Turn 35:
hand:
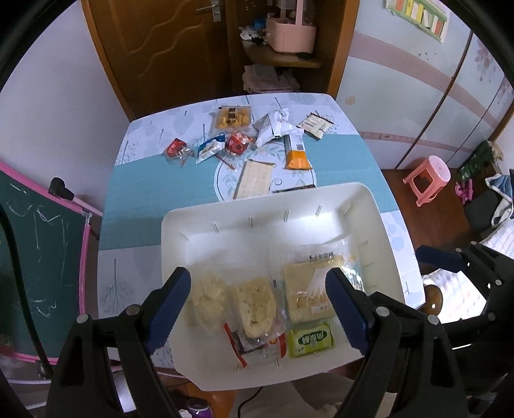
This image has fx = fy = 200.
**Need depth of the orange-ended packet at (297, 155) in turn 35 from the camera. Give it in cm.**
about 39.1 cm

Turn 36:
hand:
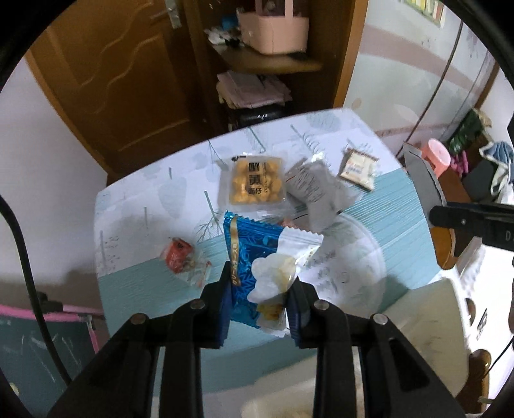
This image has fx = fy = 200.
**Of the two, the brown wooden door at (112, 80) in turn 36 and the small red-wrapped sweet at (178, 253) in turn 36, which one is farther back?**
the brown wooden door

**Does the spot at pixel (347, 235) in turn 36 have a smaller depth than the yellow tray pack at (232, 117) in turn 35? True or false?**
true

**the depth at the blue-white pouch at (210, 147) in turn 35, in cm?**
about 38.1 cm

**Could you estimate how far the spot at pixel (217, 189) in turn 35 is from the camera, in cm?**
about 37.8 cm

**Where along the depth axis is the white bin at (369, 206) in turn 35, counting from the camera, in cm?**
about 27.5 cm

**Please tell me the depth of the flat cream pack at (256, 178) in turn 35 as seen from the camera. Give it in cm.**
about 37.2 cm

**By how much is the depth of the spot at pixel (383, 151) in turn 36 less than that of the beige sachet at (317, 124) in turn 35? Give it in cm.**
8.2 cm

